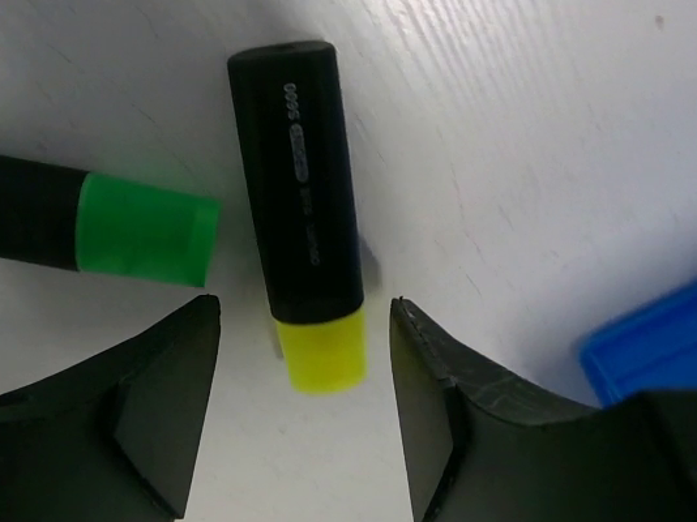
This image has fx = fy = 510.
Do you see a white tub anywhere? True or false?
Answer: False
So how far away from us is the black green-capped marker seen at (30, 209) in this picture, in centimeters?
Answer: Roughly 11.2 centimeters
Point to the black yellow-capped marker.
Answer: (304, 232)
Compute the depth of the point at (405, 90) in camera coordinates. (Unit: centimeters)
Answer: Roughly 12.5 centimeters
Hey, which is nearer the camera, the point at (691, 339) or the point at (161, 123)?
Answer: The point at (161, 123)
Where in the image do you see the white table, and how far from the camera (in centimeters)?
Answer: (539, 89), 13.0 centimeters
